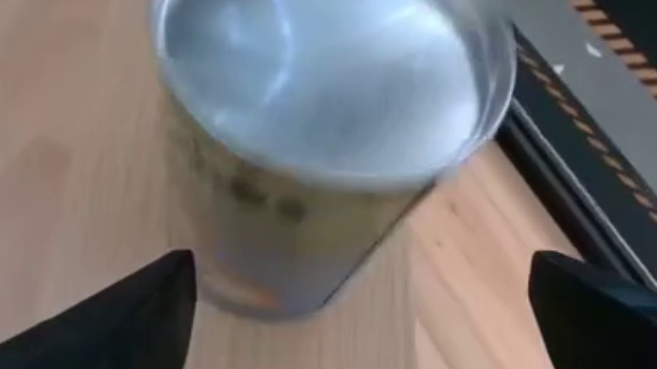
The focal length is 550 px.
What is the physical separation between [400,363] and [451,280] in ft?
0.61

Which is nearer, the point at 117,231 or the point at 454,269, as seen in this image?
the point at 117,231

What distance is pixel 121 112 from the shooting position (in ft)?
0.63

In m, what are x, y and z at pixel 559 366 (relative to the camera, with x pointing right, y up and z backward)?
(0.041, -0.032, -0.098)

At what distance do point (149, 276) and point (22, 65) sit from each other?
14.1 centimetres

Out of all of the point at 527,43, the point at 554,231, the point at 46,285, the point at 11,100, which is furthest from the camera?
the point at 527,43

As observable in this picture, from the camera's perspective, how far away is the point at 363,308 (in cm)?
18.1

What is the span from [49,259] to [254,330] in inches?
2.59

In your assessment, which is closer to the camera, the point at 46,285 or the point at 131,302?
the point at 131,302

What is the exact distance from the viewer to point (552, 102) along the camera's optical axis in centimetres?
155.0

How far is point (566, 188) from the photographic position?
1.279 feet

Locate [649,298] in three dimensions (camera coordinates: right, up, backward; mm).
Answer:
(48, -17, -83)

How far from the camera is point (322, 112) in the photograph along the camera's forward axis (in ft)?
0.31

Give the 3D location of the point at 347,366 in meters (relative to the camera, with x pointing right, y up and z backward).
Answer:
(0.006, -0.057, -0.172)

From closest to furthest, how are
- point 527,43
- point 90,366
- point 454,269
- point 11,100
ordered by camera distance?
1. point 90,366
2. point 11,100
3. point 454,269
4. point 527,43

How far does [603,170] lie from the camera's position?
4.865ft

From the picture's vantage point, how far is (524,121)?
0.40m

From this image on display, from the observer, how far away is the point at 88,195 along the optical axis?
177 millimetres

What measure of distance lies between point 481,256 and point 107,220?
26.1 cm

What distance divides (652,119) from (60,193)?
1.78 metres

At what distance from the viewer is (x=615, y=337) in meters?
0.08

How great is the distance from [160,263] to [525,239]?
12.99 inches

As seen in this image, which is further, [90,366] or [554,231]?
[554,231]
